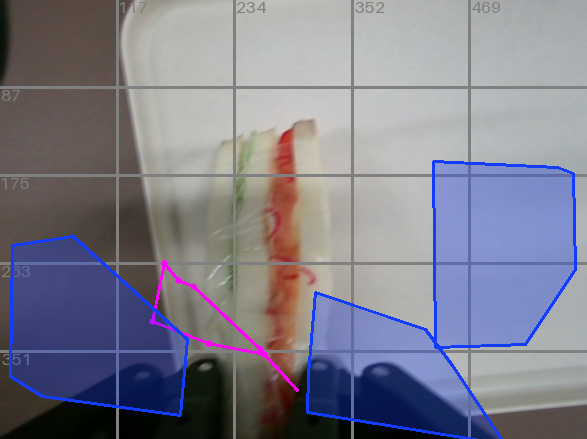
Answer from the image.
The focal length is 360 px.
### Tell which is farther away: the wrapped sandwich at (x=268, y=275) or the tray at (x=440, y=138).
the tray

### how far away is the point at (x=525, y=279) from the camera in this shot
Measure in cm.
22.1 cm

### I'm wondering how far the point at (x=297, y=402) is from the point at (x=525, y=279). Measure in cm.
19.3 cm

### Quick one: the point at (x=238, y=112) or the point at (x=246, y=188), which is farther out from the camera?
the point at (x=238, y=112)

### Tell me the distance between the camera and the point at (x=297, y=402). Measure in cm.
9.2 cm

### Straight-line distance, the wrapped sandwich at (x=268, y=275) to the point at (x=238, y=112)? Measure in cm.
10.9 cm

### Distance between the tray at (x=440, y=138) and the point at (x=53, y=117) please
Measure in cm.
22.2 cm

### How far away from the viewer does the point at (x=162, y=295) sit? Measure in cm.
21.5 cm

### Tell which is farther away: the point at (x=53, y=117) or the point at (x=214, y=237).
the point at (x=53, y=117)

